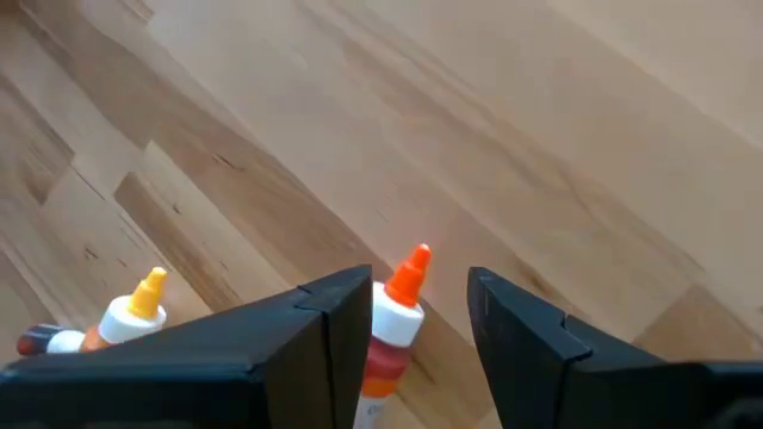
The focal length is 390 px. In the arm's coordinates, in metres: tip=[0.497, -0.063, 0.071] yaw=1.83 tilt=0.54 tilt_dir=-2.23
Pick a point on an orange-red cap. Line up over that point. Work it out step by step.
Orange-red cap: at (401, 298)
Spot straight below the gripper: (466, 264)
Offset right in the picture ≈ -0.024 m
Offset up in the picture ≈ -0.013 m
Picture right, in the arm's axes = (cos(yaw), sin(yaw)) = (cos(1.83), sin(1.83)) = (-0.256, 0.967)
Picture up, in the arm's axes = (-sin(yaw), cos(yaw)) = (-0.967, -0.256)
Move = offset right × picture right + offset up × picture up = -0.024 × (-0.256, 0.967) + (-0.013) × (-0.967, -0.256) = (0.019, -0.020) m
Goal = tip + move = (0.497, -0.063) + (0.019, -0.020) = (0.516, -0.083) m
Length of the move = √(0.019² + (-0.020)²) = 0.028 m
Lined up before moving (within 0.02 m)? 0.028 ≥ 0.02, so no
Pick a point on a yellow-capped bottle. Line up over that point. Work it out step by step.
Yellow-capped bottle: at (136, 303)
Spot straight below the gripper: (466, 264)
Offset right in the picture ≈ -0.165 m
Offset up in the picture ≈ -0.022 m
Picture right, in the arm's axes = (cos(yaw), sin(yaw)) = (cos(1.83), sin(1.83)) = (-0.256, 0.967)
Picture up, in the arm's axes = (-sin(yaw), cos(yaw)) = (-0.967, -0.256)
Move = offset right × picture right + offset up × picture up = -0.165 × (-0.256, 0.967) + (-0.022) × (-0.967, -0.256) = (0.064, -0.154) m
Goal = tip + move = (0.497, -0.063) + (0.064, -0.154) = (0.561, -0.217) m
Length of the move = √(0.064² + (-0.154)²) = 0.167 m
Lined up before moving (within 0.02 m)? 0.167 ≥ 0.02, so no
